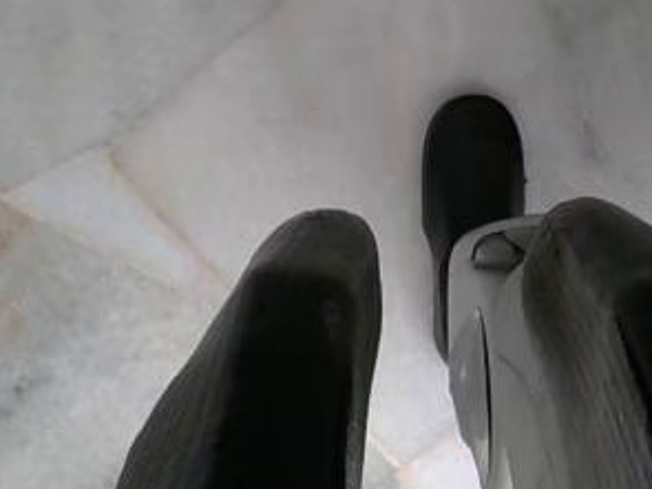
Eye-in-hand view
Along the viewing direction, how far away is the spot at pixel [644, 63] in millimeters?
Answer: Roughly 629 mm.
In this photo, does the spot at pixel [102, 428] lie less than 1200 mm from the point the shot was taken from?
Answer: yes
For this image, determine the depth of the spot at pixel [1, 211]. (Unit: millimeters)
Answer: It's 689 mm away.
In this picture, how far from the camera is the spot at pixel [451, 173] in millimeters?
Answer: 638 mm or so.
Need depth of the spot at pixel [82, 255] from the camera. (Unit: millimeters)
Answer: 689 mm from the camera.
